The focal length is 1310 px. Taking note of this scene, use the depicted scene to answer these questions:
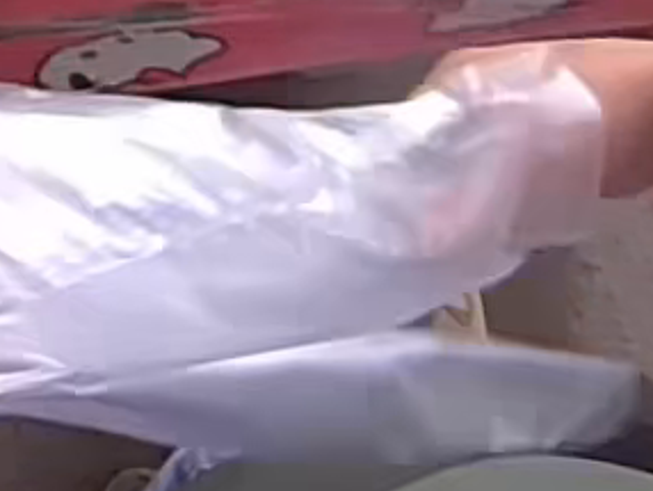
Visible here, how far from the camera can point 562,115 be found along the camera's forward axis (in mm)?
427

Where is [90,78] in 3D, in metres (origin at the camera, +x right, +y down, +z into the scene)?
(-0.111, -0.079, 0.611)

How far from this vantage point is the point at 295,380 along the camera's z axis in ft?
1.30

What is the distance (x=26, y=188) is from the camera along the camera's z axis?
0.32 meters

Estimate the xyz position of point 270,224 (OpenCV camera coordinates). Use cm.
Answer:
(-1.5, -0.5, 34.1)

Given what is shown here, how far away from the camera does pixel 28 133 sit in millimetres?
331

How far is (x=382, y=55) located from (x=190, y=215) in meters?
0.31

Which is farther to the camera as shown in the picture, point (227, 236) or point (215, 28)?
point (215, 28)

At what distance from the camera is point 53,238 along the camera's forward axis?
31.4 centimetres

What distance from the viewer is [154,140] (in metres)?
0.34

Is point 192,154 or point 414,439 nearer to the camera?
point 192,154

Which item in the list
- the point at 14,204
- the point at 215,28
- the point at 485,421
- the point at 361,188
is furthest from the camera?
the point at 215,28

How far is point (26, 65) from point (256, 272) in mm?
294

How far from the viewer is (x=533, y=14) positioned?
631mm

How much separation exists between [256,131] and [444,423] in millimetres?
116

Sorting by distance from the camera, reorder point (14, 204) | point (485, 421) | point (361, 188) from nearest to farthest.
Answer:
1. point (14, 204)
2. point (361, 188)
3. point (485, 421)

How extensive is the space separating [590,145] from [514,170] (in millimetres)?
36

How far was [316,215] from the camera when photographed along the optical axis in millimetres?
352

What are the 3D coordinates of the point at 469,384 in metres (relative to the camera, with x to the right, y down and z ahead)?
(0.045, 0.044, 0.417)

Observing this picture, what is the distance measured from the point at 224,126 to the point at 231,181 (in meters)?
0.02

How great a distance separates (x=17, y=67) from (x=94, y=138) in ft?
0.90

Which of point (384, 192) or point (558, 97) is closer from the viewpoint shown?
point (384, 192)

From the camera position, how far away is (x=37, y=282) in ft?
0.98
